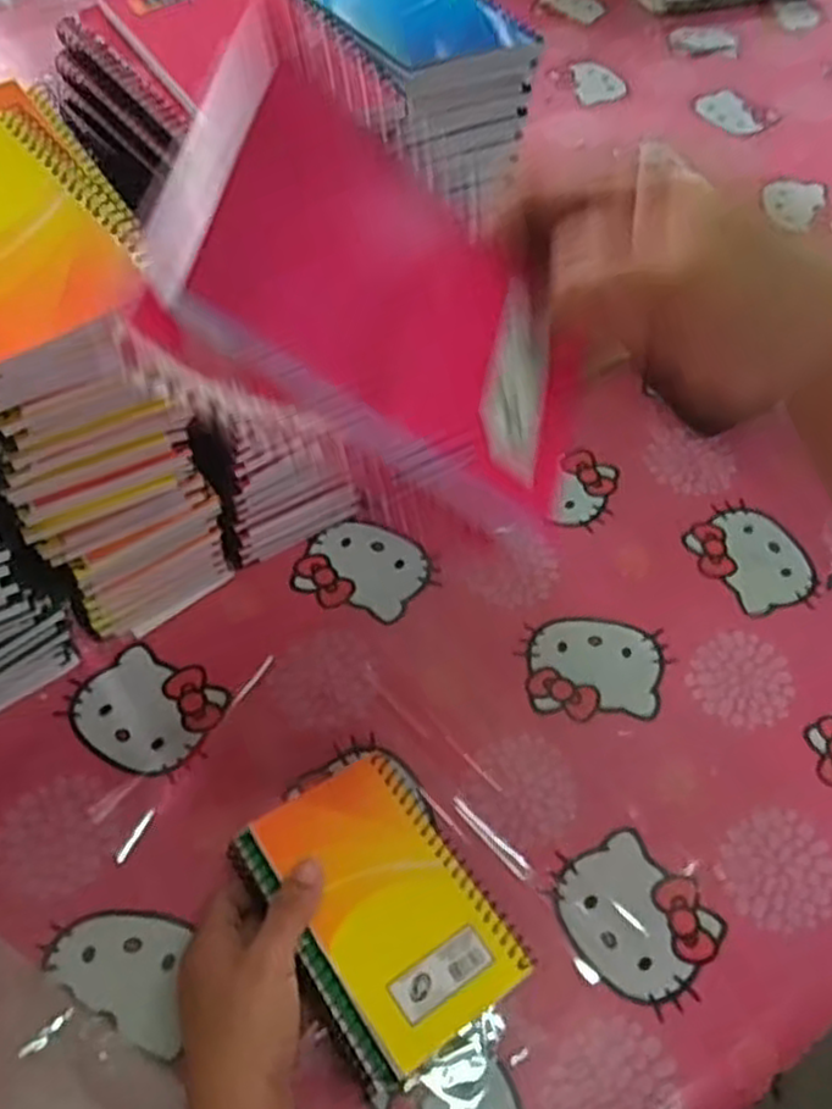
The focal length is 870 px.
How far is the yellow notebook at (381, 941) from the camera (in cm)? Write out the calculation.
Endpoints: (295, 792), (459, 1040)
Physical span ≈ 14.4 cm
Span in the image = √((459 - 295)² + (1040 - 792)²) = 297 px
Distance = focal length · physical span / span in the image = 870 · 14.4 / 297 = 42.2 cm
